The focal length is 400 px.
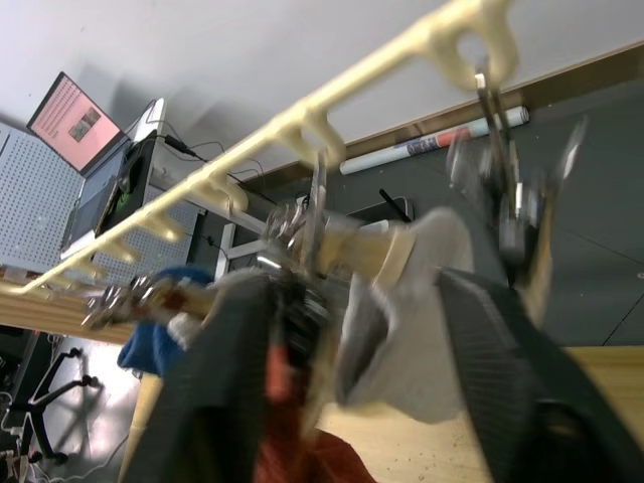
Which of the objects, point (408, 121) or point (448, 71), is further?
point (408, 121)

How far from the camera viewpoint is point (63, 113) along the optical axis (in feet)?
3.770

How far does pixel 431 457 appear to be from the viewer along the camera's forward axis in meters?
0.306

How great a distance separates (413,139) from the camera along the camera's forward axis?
1200 millimetres

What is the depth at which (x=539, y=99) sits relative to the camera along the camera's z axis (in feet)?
3.332

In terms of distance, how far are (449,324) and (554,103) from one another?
1151 millimetres

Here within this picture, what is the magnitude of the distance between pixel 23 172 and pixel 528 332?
5.640 ft

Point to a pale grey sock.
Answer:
(419,273)

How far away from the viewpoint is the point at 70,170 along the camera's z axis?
147.7cm

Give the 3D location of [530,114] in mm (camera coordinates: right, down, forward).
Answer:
(568, -338, 1063)

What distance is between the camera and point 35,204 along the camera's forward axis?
1388mm

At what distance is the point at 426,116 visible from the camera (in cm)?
112.3

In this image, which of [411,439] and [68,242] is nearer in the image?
[411,439]

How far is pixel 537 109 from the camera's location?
1.048m

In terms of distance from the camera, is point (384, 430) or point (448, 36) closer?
point (448, 36)

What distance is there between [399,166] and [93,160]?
0.978 m

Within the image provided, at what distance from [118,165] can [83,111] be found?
18.8 cm

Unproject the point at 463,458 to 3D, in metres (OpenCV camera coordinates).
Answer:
(0.106, 0.166, 0.292)
